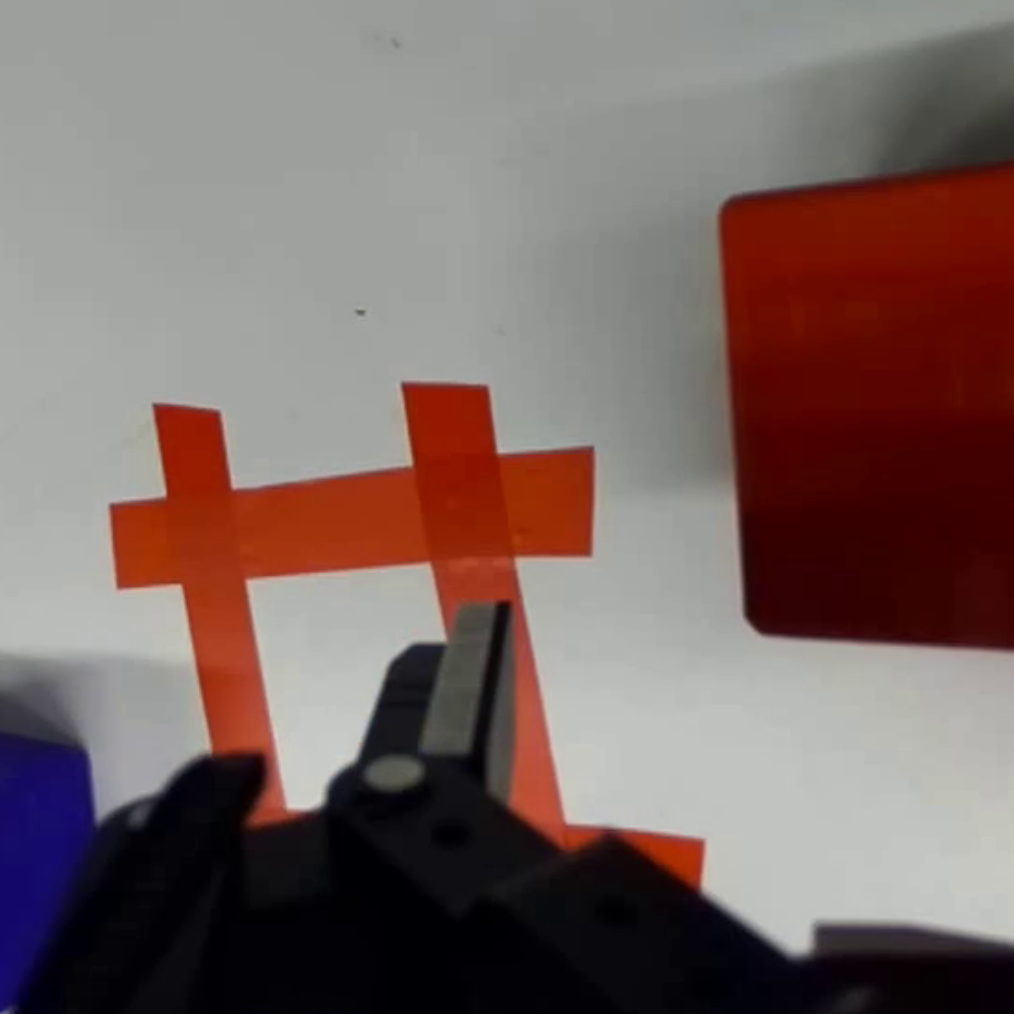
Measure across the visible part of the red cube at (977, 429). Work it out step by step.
Actual size ≈ 4.9 cm
Edge pixels: (973, 168), (981, 645)
Size in pixels = √((981 - 973)² + (645 - 168)²) = 477 px
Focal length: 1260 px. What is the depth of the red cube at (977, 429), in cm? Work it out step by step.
Depth = focal length × actual size / size in pixels = 1260 × 4.9 / 477 = 12.9 cm
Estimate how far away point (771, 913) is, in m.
0.208
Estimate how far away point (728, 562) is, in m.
0.201
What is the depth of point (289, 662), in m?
0.250
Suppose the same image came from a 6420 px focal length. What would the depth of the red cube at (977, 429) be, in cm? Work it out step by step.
Depth = focal length × actual size / size in pixels = 6420 × 4.9 / 477 = 65.9 cm
